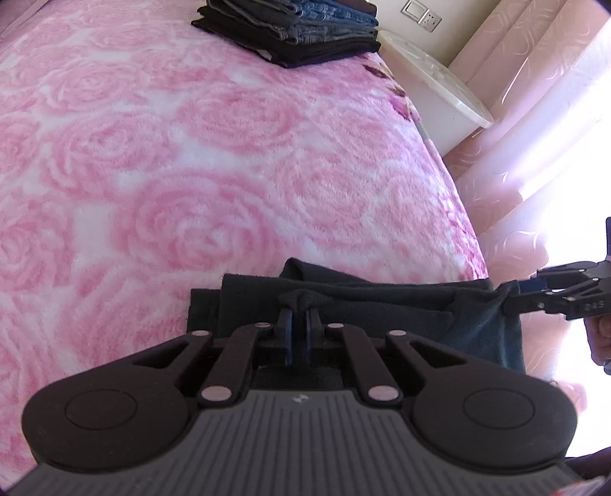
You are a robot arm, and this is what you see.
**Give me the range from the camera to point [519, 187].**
Around 73.9 cm.

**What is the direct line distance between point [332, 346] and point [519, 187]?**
approx 99.0 cm

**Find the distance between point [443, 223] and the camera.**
It's 31.2 cm away.

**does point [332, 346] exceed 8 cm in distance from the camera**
yes

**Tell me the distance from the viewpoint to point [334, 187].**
Estimated at 26.5 cm.

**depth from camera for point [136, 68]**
About 24.8 cm from the camera.

